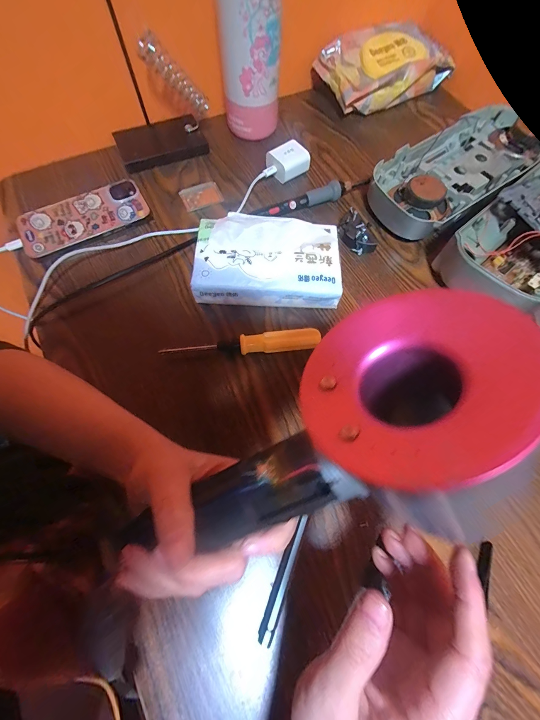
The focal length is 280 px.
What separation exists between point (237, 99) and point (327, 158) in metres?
0.137

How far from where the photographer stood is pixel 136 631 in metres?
0.208

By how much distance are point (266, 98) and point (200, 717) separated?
601mm

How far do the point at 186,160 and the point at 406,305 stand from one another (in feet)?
1.306

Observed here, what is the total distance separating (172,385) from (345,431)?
0.222 metres

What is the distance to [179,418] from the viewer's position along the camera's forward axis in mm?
269

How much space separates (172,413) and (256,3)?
0.406 metres

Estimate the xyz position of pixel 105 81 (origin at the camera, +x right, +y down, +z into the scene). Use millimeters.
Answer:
(-194, -328, 329)

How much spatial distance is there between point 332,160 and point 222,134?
6.34 inches

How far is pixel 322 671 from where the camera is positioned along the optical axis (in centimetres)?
13.2

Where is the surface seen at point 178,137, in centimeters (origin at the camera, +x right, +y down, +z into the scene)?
(-12.4, -30.0, 37.8)

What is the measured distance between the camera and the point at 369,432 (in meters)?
0.096

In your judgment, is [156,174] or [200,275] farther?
[156,174]

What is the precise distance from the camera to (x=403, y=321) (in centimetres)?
11.4

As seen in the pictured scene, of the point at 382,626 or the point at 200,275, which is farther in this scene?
the point at 200,275

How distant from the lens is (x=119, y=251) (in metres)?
0.336

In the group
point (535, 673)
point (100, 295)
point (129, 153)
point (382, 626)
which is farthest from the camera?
point (129, 153)

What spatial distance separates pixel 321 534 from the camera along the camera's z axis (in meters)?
0.236

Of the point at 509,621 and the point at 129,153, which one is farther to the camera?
the point at 129,153

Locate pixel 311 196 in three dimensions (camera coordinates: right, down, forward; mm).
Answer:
(51, -203, 347)

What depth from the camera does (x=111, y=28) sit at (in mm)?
281

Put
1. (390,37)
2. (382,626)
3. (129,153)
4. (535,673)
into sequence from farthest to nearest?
(390,37) → (129,153) → (535,673) → (382,626)

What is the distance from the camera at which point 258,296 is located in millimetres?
289
